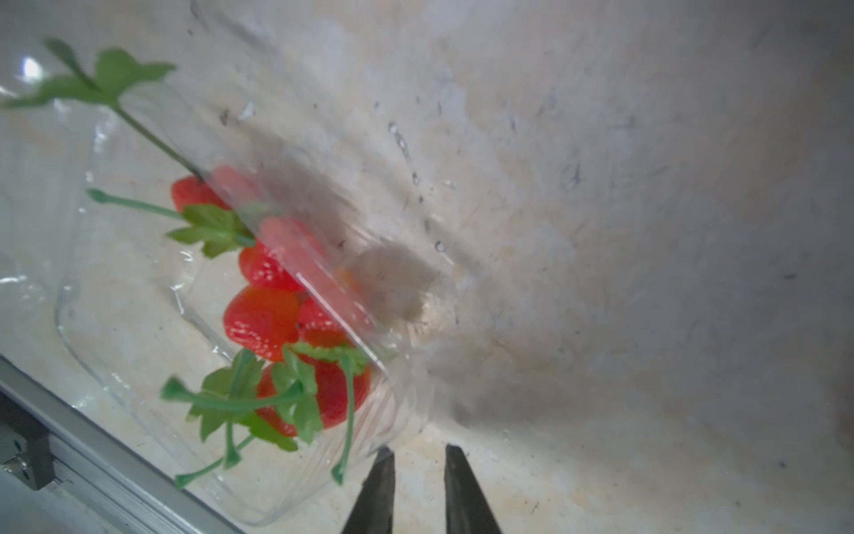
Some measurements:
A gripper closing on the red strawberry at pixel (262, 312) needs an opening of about 2.3 cm.
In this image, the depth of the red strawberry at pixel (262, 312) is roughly 8.9 cm.
